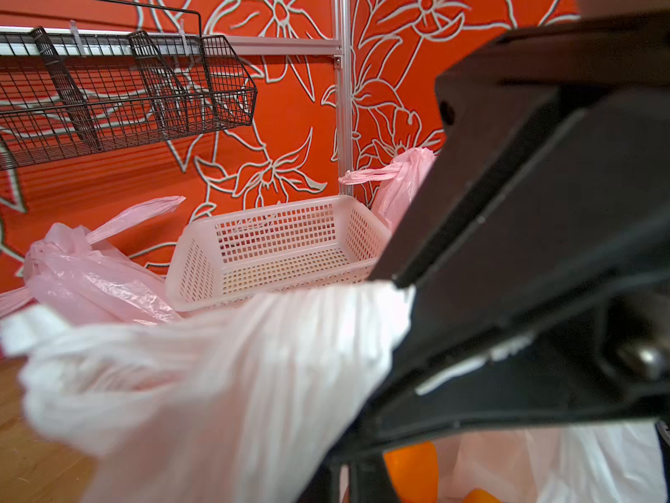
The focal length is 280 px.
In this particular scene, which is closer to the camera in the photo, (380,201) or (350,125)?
(380,201)

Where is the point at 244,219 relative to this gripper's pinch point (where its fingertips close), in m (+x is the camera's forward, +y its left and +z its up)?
(0.489, 0.188, 0.110)

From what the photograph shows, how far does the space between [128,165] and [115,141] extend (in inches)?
2.65

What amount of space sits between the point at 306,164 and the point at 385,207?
1.182ft

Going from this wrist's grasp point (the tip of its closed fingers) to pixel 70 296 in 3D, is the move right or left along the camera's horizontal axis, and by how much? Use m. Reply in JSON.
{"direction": "left", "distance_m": 0.290}

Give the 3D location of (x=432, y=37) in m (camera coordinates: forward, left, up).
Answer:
(0.595, -0.213, 0.437)

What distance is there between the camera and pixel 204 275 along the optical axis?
0.520 metres

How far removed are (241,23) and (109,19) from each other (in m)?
0.231

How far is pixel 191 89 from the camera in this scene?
52.2cm

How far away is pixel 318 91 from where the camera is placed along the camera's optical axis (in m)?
0.752

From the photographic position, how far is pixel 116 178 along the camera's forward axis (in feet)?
1.636

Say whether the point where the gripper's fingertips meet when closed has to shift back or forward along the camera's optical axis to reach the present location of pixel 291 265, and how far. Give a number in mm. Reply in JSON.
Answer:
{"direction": "forward", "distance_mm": 505}

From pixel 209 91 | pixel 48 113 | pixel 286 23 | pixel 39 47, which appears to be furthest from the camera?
pixel 286 23

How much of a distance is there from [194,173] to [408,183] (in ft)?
1.439

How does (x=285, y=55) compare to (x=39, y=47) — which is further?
(x=285, y=55)

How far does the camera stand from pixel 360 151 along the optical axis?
855 mm

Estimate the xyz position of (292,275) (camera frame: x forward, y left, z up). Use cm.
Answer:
(57.5, 8.4, -4.4)

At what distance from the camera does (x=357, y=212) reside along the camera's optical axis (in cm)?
60.0

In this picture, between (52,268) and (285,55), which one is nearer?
(52,268)

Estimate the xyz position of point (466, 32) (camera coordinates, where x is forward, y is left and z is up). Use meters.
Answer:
(0.548, -0.267, 0.414)

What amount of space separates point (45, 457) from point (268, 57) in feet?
2.325

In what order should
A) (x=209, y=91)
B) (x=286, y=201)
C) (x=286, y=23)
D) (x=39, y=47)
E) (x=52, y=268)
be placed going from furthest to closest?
(x=286, y=201), (x=286, y=23), (x=209, y=91), (x=39, y=47), (x=52, y=268)

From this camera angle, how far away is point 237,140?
0.639 metres

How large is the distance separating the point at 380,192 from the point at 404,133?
0.849 feet

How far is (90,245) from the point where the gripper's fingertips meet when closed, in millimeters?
426

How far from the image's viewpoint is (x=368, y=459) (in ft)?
0.215

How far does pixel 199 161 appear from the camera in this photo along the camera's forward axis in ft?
1.952
